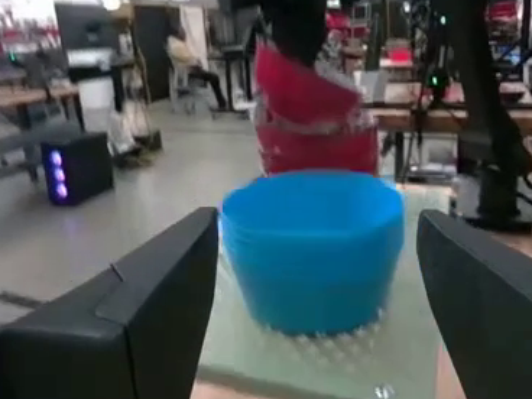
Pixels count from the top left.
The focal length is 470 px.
i need the depth for the round plain blue bowl at x=298, y=255 About 10.2 inches.
Point the gripper at the round plain blue bowl at x=298, y=255: going by the camera picture, up or down? In the picture, down.
